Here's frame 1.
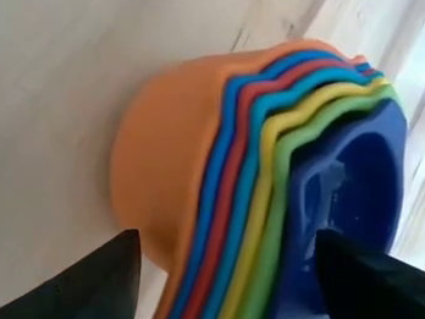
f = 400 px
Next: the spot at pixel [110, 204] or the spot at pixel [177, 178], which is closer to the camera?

The spot at pixel [177, 178].

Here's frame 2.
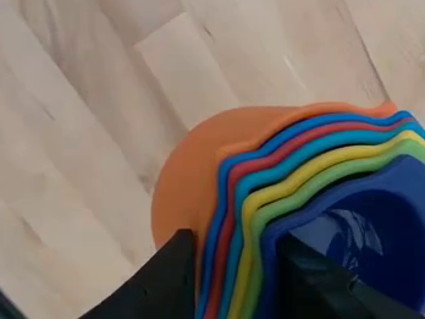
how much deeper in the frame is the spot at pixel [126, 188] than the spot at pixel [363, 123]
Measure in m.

About 0.184 m.

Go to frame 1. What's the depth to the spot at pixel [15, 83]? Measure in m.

About 0.105 m.

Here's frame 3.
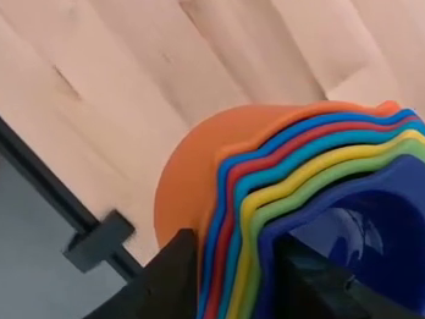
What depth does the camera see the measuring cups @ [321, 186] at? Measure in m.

About 0.098 m.

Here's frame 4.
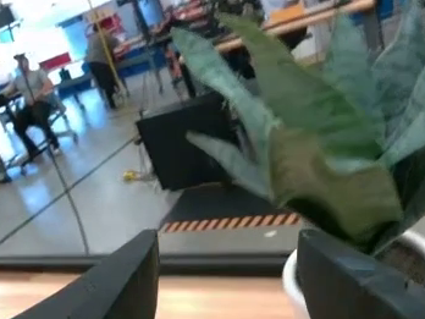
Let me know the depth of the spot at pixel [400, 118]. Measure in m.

About 0.227 m.

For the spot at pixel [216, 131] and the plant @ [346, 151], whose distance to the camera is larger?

The spot at pixel [216, 131].

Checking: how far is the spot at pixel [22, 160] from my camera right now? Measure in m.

About 4.390 m.

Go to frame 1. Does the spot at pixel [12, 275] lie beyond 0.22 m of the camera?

Nope.

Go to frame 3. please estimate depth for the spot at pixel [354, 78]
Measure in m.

About 0.286 m.

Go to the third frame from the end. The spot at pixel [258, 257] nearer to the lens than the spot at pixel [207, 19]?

Yep.

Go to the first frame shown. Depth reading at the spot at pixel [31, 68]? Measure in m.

About 0.107 m.

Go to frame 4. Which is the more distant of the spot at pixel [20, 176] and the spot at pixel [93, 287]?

The spot at pixel [20, 176].

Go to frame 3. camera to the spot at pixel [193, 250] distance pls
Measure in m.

About 0.090 m.

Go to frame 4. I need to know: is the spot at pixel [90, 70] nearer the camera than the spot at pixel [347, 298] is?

Nope.

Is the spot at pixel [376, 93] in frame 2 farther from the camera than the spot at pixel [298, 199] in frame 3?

Yep.

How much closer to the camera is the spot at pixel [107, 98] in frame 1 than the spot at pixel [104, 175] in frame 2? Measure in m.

0.165 m.

